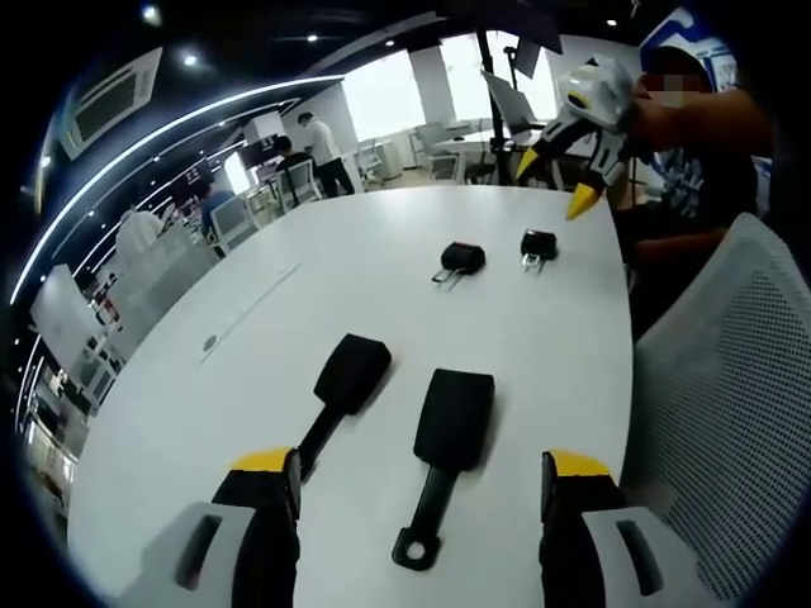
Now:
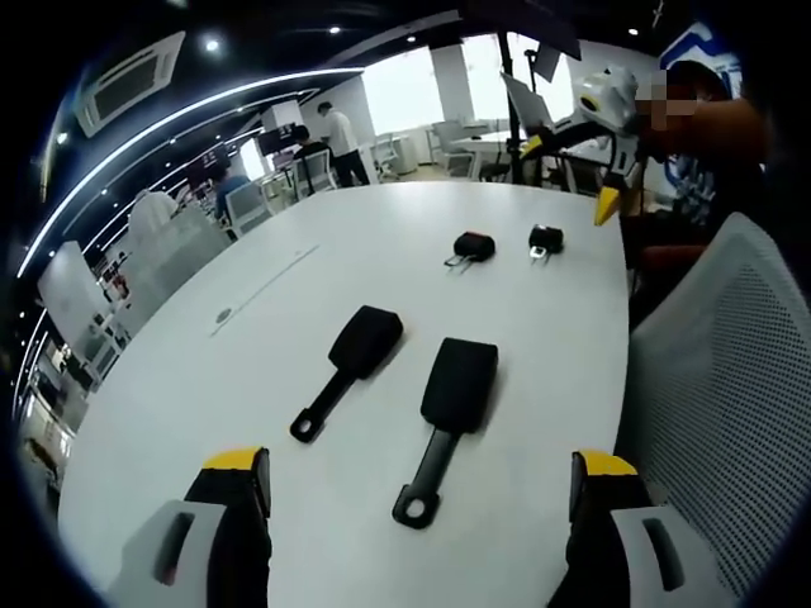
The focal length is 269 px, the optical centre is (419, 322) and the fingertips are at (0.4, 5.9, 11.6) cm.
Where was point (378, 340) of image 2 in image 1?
[365, 372]
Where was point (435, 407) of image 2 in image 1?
[429, 445]
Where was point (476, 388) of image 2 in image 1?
[472, 422]
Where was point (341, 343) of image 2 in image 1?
[326, 377]
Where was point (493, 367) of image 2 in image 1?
[490, 398]
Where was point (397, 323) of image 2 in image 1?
[384, 352]
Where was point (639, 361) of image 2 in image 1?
[644, 372]
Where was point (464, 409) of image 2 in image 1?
[460, 446]
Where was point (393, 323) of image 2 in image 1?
[380, 353]
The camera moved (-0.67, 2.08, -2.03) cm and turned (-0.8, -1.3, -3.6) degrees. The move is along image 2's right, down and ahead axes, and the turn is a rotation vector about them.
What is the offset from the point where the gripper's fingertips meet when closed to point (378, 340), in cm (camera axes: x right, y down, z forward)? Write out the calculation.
Match in image 1: (365, 372)
Lens distortion: small
Corrected for the turn = (365, 372) rotated by (0.8, 1.3, 3.6) degrees = (369, 365)
Shift in y = 365 − 340 = 25 px
Pixels from centre = 365 − 322 = 43 px
Depth = (focal length × move down − pixels from centre × move ahead) ÷ shift = (269 × 2.08 − 43 × (-2.03)) ÷ 25 = (559.52 − (-87.29)) ÷ 25 = 646.81 ÷ 25 = 25.9 cm
Right of the camera = (x − centre x) × depth ÷ focal length = (378 − 419) × 25.9 ÷ 269 = -3.9 cm
Down from the camera = (y − centre y) × depth ÷ focal length = (340 − 322) × 25.9 ÷ 269 = 1.7 cm
Offset = (right, down, depth) − fingertips = (-3.9, 1.7, 25.9) − (0.4, 5.9, 11.6) = (-4.3, -4.2, 14.3) cm
If I closed now, would that point be between the fingertips? no
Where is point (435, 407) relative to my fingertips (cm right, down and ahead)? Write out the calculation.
Match in image 1: (429, 445)
Lens distortion: too large to triangulate
Estimated depth ≈ 19.4 cm
Right of the camera ≈ 1.2 cm
Down from the camera ≈ 6.3 cm
Offset = (right, down, depth) − fingertips = (1.2, 6.3, 19.4) − (0.4, 5.9, 11.6) = (0.8, 0.4, 7.8) cm
If I closed now, would that point be between the fingertips? no
